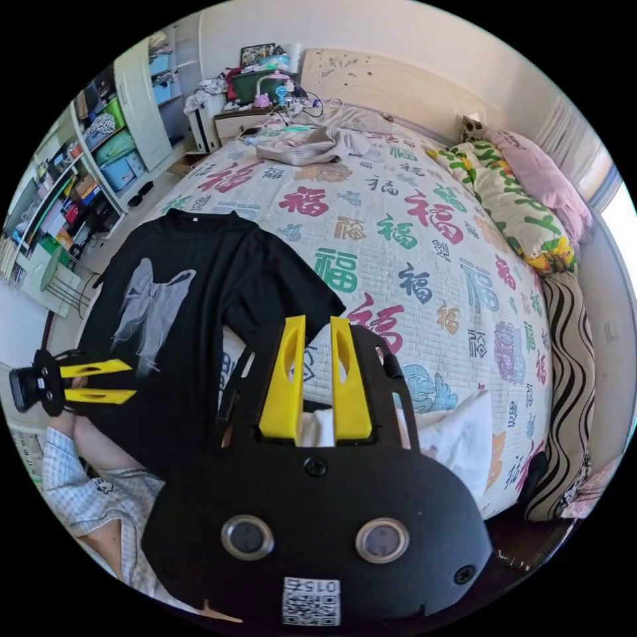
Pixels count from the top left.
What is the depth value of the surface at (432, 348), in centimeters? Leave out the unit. 31.1
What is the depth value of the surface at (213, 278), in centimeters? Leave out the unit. 31.6
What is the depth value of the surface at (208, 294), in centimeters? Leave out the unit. 30.6
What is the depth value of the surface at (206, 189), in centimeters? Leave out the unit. 42.6
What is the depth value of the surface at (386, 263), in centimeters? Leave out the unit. 35.0
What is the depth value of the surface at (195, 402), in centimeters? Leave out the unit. 26.1
